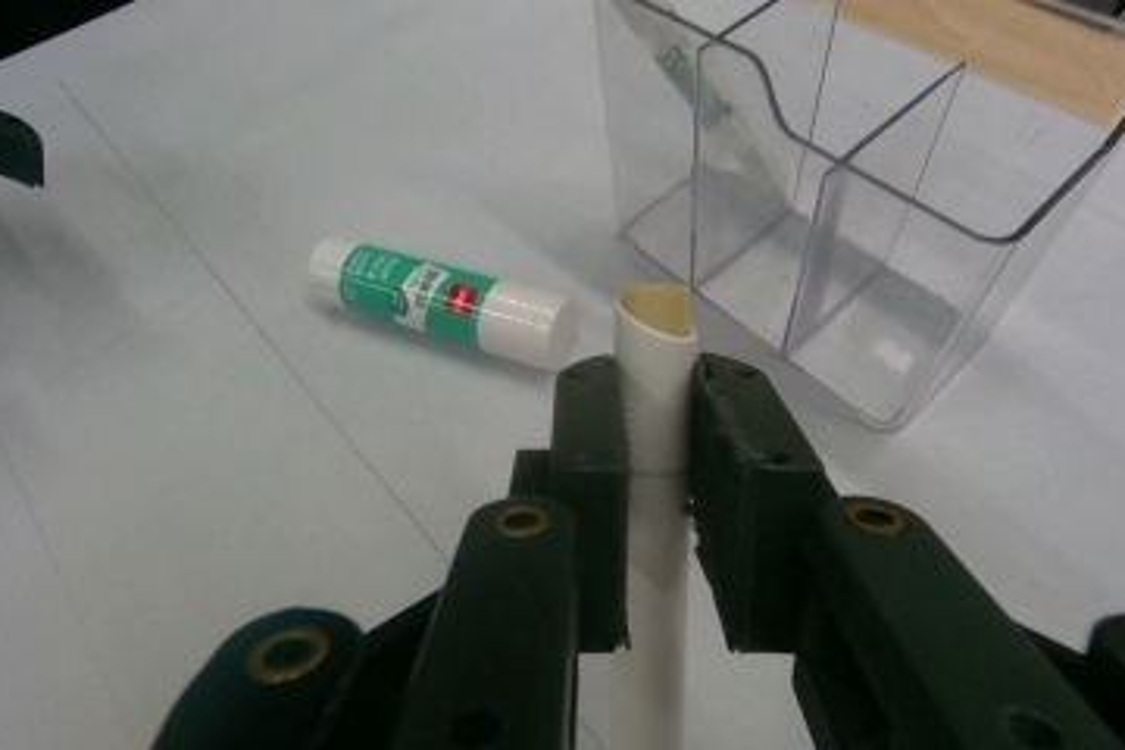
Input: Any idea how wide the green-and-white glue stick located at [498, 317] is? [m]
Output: Looks like 0.023 m.
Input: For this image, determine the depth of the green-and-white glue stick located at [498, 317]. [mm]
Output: I'd estimate 219 mm.
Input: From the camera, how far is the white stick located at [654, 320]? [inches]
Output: Close to 4.0 in.
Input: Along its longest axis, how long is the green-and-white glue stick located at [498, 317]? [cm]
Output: Best guess, 9.9 cm.
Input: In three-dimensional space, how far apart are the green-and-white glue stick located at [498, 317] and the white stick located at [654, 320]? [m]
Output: Roughly 0.126 m in a straight line.
